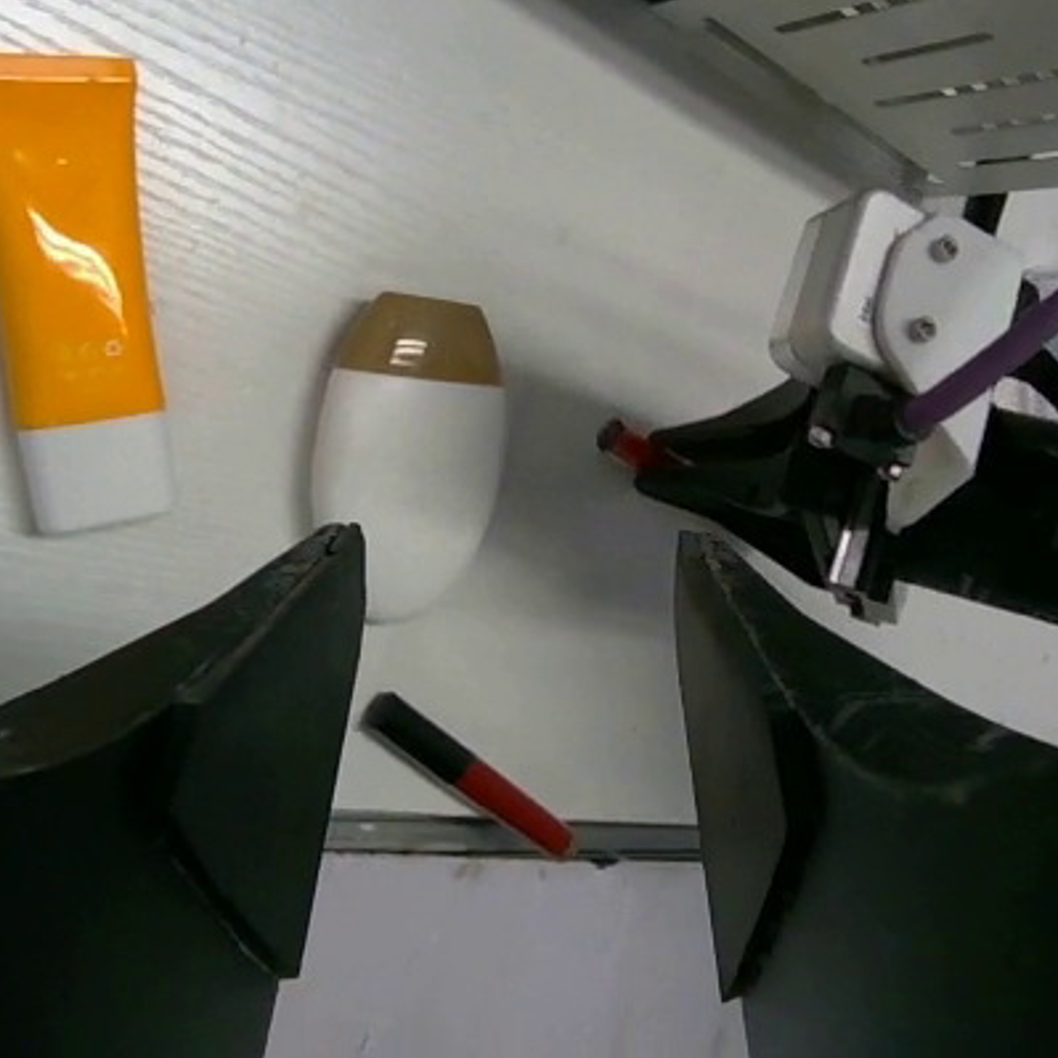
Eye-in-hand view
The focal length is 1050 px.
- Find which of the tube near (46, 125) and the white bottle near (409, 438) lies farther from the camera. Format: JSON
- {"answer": "white bottle"}
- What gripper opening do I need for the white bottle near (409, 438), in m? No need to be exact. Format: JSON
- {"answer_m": 0.06}
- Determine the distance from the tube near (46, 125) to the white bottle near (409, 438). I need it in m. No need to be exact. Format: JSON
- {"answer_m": 0.12}
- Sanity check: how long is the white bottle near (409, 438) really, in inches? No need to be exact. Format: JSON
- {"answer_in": 4}
